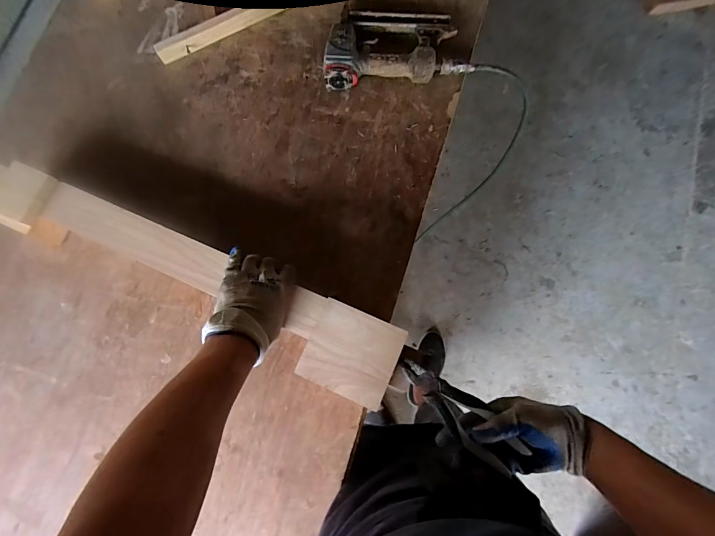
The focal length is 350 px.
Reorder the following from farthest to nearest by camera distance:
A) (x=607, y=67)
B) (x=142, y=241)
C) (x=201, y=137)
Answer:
(x=607, y=67) > (x=201, y=137) > (x=142, y=241)

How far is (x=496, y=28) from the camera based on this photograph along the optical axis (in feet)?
4.96

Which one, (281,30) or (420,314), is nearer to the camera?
(281,30)

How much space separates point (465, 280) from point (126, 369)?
109.3 cm

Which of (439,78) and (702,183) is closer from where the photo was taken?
(439,78)

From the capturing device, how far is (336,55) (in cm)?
59.7

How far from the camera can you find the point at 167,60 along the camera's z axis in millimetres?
644

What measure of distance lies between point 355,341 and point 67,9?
858mm

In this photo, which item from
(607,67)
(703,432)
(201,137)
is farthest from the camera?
(607,67)

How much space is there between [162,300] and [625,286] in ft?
4.73

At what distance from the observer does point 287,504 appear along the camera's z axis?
51.1cm

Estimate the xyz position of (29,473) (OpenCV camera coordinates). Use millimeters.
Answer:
(-529, 331, 535)

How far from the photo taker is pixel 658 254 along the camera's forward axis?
49.94 inches

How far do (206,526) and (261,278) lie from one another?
38.7 cm

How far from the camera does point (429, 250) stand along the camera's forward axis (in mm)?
1335

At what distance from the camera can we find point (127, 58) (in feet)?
2.13

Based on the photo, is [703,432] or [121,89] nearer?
[121,89]

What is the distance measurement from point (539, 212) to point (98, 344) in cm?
140.0

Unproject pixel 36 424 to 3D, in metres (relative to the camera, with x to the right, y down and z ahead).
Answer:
(-0.521, 0.254, 0.540)

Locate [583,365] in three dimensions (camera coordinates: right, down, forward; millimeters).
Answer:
(779, 340, 1229)

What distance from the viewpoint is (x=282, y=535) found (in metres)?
0.50

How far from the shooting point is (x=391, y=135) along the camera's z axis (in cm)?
63.1

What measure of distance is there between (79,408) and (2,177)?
0.38m
